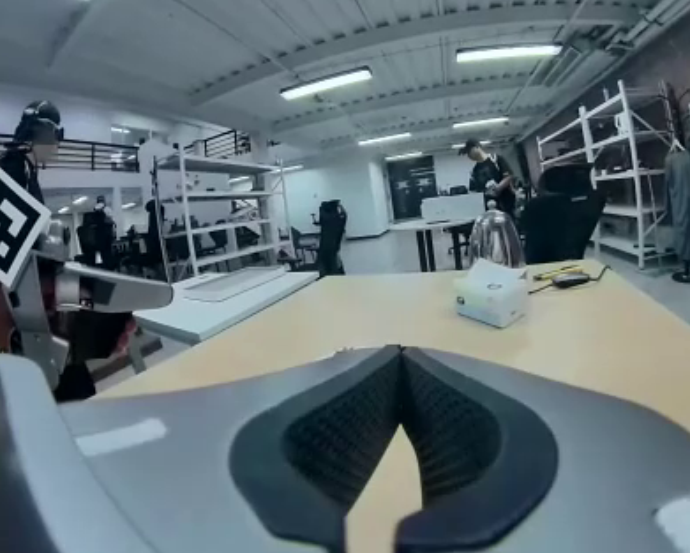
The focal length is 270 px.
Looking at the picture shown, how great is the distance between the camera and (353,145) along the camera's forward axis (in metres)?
4.576

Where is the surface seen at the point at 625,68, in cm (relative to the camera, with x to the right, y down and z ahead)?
(327.9, -236.6, 143.1)

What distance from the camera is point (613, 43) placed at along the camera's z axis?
1.248 metres

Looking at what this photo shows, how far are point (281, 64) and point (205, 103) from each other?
1.301 meters

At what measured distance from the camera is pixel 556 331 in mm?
388

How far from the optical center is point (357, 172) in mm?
4653

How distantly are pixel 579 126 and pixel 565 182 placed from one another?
320.6 cm

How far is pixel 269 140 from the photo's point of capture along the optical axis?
15.534ft

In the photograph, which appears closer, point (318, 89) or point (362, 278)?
point (362, 278)

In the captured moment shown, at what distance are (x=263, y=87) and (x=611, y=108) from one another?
4.432m

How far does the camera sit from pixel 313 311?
759mm

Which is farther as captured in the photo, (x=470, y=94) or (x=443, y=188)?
(x=443, y=188)

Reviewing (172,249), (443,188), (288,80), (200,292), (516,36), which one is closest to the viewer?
(200,292)

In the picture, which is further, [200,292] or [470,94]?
[470,94]

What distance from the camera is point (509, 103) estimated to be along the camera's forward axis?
343.9cm

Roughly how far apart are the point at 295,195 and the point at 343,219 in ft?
9.813

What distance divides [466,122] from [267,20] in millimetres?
3631

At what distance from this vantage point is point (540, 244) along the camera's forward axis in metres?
1.098

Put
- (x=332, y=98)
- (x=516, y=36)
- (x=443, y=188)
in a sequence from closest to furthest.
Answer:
(x=516, y=36)
(x=332, y=98)
(x=443, y=188)

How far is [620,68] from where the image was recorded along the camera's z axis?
1.513 m

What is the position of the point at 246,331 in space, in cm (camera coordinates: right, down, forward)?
(-25.2, 14.2, 69.8)

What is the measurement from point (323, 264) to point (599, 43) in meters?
4.046

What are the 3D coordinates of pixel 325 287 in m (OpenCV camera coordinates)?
(-0.070, 0.038, 0.981)
